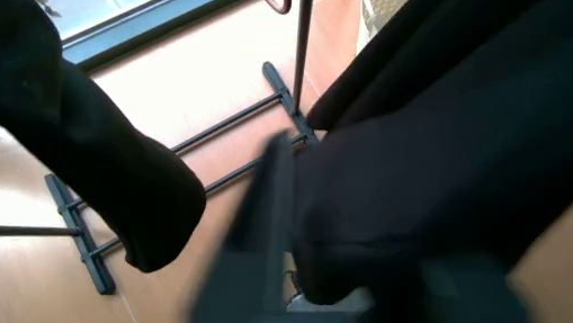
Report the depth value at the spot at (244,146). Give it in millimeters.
1117 mm
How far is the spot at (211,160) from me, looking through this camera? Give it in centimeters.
110.7 cm
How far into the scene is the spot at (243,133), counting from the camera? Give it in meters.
1.129 m
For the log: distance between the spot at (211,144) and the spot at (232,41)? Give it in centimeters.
36.4 cm
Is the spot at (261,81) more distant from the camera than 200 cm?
nope
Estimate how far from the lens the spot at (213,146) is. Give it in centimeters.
111.7 cm
